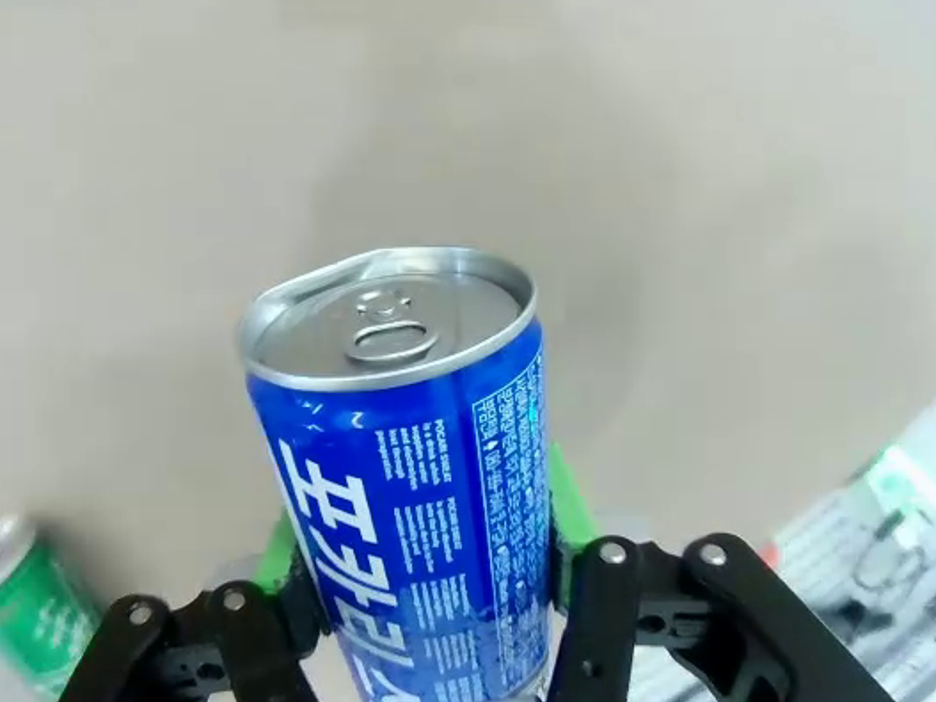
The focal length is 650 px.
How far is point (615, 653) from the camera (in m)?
0.08
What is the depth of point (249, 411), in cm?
21.9
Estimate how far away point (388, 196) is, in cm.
19.4
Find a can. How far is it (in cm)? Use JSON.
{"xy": [396, 361], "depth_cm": 9.4}
